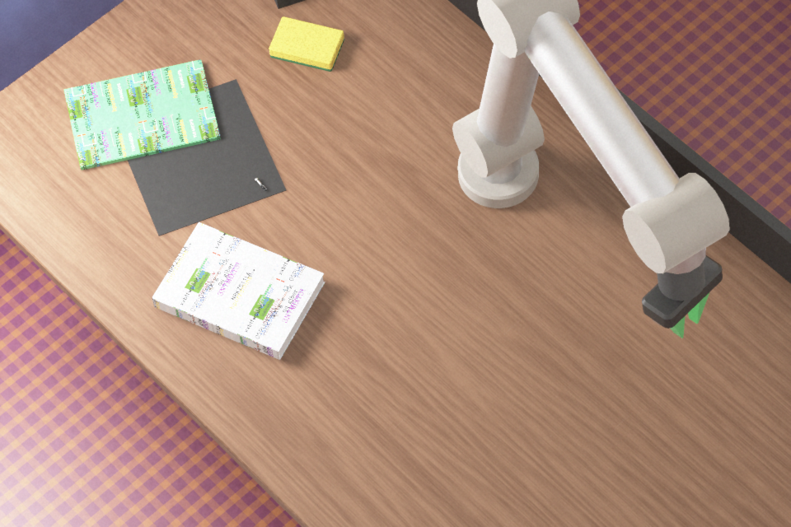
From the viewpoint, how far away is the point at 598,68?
11.360ft

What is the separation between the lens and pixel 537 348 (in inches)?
152.33

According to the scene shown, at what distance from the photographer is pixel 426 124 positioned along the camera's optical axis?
4.101m

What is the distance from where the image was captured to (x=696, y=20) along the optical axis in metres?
4.940

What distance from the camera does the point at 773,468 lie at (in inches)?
147.39

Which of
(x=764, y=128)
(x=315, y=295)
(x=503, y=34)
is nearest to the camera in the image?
(x=503, y=34)

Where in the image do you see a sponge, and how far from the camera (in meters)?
(306, 44), 4.165 meters

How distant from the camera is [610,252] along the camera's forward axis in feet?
12.981

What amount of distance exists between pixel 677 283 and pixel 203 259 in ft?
2.850

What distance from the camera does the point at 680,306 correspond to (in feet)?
11.512

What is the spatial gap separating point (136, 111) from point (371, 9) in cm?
46.0

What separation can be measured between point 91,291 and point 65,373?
651mm

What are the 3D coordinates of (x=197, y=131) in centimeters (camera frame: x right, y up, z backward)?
(-34.1, 22.8, -409.8)

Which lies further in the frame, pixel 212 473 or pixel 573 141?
pixel 212 473

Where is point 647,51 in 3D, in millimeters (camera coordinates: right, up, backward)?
(519, 437, -4905)

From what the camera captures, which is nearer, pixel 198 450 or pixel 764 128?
pixel 198 450

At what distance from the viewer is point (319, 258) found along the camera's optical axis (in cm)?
397.2

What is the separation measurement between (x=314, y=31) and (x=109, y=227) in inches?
20.12
